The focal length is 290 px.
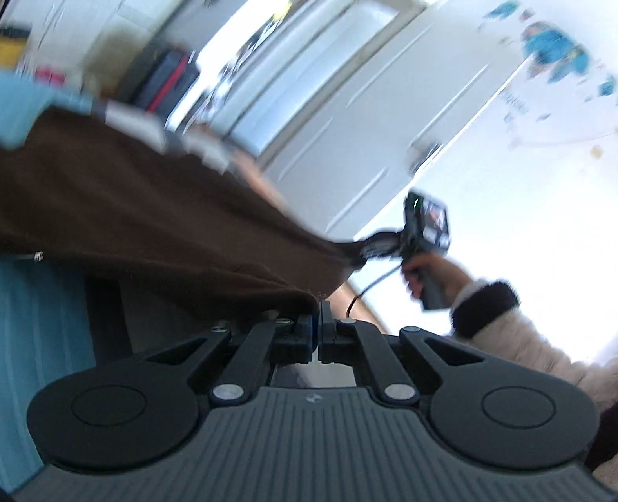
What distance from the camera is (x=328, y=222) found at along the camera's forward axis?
5.632 feet

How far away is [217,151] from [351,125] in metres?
1.274

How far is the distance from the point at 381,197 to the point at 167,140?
50.55 inches

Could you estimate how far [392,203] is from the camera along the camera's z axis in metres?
1.521

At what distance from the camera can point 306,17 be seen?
6.369 ft

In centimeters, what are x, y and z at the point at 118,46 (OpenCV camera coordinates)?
(-108.2, -112.6, 105.8)

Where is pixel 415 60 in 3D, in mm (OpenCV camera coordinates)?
(648, -1154, 1408)

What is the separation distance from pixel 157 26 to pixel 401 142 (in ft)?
5.245

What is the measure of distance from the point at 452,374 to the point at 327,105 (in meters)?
1.951

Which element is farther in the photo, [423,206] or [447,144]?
[447,144]

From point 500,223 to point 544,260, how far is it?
325mm

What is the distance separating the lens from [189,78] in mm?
890

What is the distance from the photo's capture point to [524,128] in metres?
1.132

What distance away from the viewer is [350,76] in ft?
5.436

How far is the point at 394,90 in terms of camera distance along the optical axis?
1.498 metres

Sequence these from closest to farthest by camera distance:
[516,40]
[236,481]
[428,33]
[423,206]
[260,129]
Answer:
[236,481] → [423,206] → [516,40] → [428,33] → [260,129]

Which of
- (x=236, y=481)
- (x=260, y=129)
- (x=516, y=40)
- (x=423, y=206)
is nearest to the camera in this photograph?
(x=236, y=481)

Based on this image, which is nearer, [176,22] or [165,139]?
[165,139]

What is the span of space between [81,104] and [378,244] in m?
0.523

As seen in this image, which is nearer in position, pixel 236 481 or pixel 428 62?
pixel 236 481

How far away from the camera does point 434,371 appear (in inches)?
2.64

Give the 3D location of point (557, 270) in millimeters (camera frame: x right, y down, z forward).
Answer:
(1274, 119, 1093)

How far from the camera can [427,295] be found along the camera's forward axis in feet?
1.240
